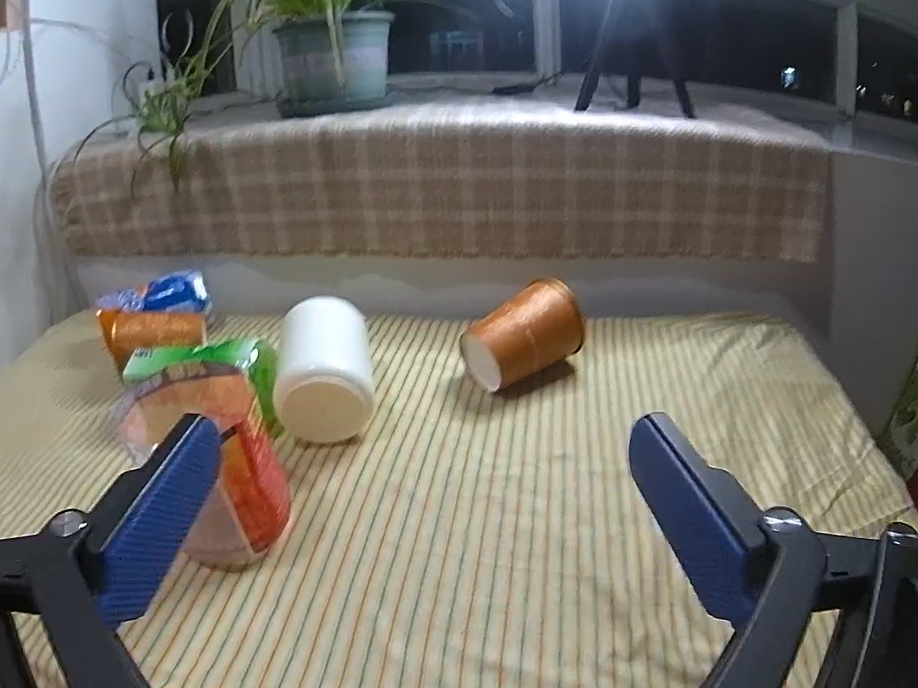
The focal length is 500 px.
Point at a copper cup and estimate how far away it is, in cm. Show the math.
Position in the image: (536, 329)
Opposite edges: (465, 364), (577, 305)
Size in the image = √((577 - 465)² + (364 - 305)²) = 127 px
Real size ≈ 10.0 cm
Depth = focal length · real size / size in the image = 500 · 10.0 / 127 = 39.4 cm
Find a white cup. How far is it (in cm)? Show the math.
Position in the image: (324, 391)
Opposite edges: (277, 370), (372, 370)
Size in the image = 372 - 277 = 95 px
Real size ≈ 6.3 cm
Depth = focal length · real size / size in the image = 500 · 6.3 / 95 = 33.2 cm
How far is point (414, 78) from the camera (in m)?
1.138
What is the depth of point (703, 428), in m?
0.309
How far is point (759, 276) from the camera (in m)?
0.445
